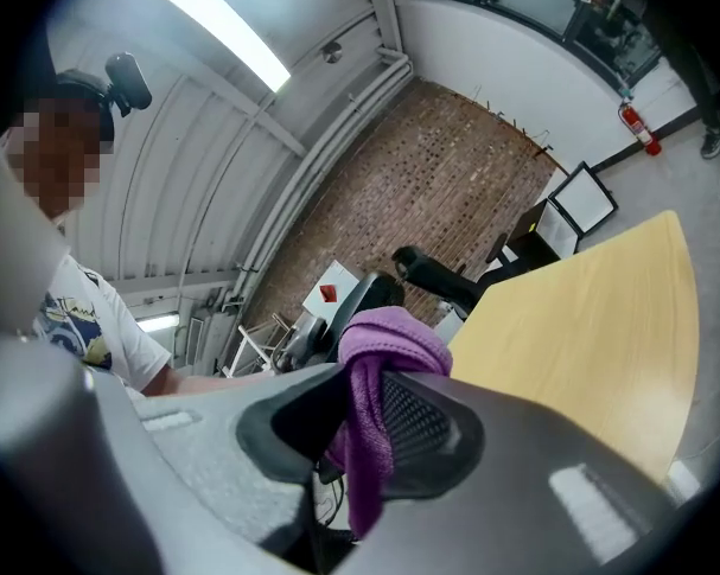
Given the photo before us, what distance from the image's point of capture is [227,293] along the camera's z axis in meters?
2.12

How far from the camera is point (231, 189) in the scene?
4.880 feet

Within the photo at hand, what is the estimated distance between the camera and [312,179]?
5.981ft

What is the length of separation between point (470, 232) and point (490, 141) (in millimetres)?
1137

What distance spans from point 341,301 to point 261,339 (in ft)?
5.04

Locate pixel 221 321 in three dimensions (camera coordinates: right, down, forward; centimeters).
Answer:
(-208.4, 53.1, 230.4)

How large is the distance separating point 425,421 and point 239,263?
242.4 cm

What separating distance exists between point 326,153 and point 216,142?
1.09 m

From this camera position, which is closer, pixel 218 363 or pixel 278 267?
pixel 278 267

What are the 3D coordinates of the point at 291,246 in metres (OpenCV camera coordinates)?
(-0.900, -0.539, 2.229)

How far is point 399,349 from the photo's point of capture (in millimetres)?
101

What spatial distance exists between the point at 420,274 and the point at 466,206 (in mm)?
1174

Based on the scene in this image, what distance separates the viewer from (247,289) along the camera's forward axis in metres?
2.24

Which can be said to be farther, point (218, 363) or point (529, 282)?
point (218, 363)

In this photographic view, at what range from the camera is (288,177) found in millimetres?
1965

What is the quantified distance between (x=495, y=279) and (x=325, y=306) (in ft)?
4.39

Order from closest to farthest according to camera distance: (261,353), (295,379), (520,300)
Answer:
(295,379) → (520,300) → (261,353)

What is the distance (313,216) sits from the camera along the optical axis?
6.859 ft

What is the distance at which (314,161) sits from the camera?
1672 millimetres

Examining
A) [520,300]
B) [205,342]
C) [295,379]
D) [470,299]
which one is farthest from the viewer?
[205,342]

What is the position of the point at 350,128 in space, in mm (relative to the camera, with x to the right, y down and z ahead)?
(-110, -1765, 1593)

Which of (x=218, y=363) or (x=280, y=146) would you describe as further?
(x=218, y=363)

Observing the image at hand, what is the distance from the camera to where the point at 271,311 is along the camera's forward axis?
2.46 metres
